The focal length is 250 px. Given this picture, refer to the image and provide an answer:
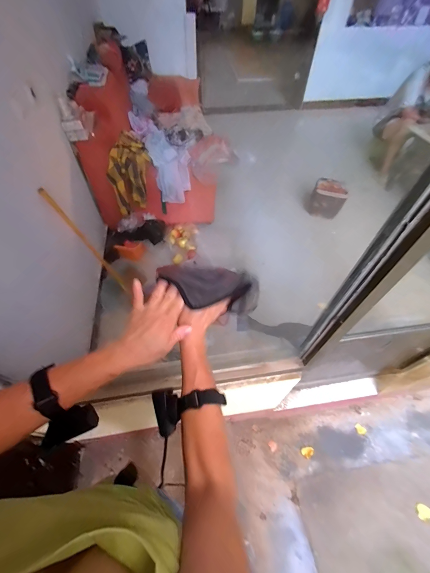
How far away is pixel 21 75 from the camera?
1.072m

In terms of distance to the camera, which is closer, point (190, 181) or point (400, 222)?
point (400, 222)

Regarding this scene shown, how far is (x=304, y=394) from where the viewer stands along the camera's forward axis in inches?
55.59

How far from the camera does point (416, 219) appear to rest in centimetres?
39.5

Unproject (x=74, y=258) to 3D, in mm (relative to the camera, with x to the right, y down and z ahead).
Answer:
(-869, -175, 1538)

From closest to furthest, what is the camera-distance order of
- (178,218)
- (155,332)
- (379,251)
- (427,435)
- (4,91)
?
(155,332) → (379,251) → (4,91) → (427,435) → (178,218)

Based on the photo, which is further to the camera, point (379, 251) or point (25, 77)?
point (25, 77)

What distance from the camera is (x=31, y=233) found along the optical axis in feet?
4.358

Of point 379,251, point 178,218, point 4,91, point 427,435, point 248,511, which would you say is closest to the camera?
point 379,251

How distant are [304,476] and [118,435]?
0.966 meters

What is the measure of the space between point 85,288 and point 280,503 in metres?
1.642

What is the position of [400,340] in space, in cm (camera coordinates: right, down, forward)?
(87.1, 25.6, 118.4)

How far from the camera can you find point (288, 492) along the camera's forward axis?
1.245 metres

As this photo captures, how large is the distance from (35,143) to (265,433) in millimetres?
1905

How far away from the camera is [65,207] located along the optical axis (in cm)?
151.4

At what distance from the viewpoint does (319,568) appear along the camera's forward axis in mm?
1088

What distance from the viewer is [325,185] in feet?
6.620

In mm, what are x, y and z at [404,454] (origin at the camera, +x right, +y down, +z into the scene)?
(1004, 892, 1328)

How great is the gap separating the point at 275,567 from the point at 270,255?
191.9 centimetres

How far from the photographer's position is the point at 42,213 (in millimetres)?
1304

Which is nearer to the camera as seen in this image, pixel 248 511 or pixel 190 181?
pixel 248 511

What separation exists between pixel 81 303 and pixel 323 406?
1622 mm

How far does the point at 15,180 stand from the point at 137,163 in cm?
67.2
